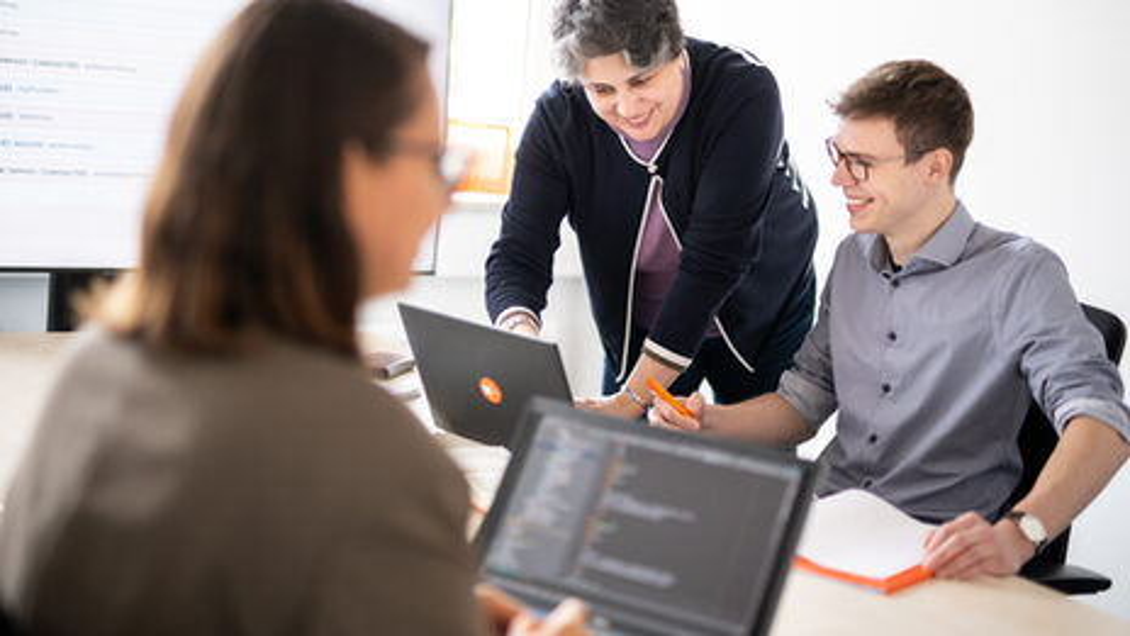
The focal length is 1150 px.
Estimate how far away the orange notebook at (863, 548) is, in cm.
146.4
